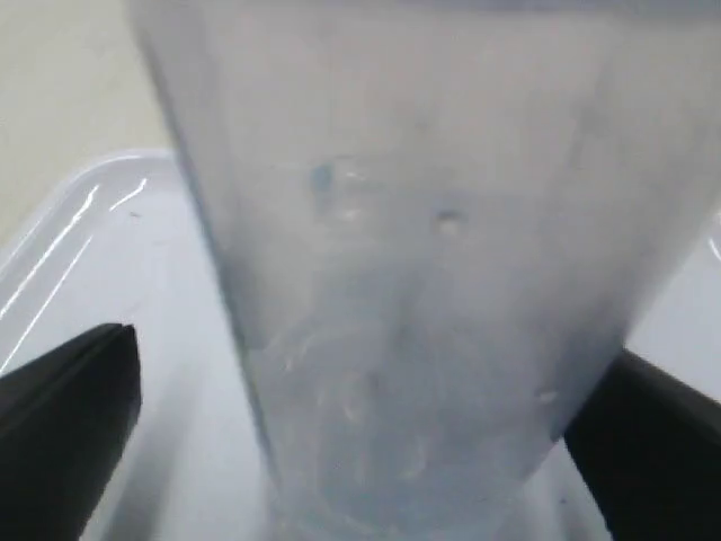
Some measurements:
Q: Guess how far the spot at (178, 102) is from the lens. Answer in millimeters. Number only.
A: 243
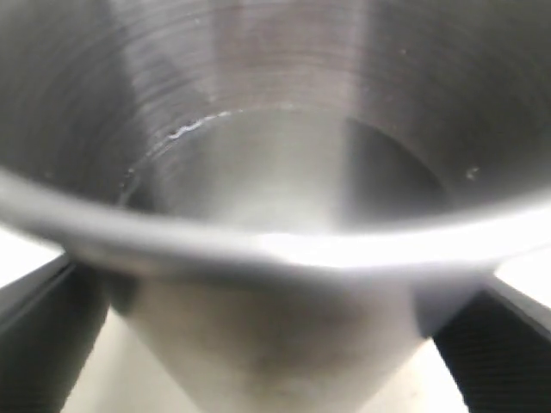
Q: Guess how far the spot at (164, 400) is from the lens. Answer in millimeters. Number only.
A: 134
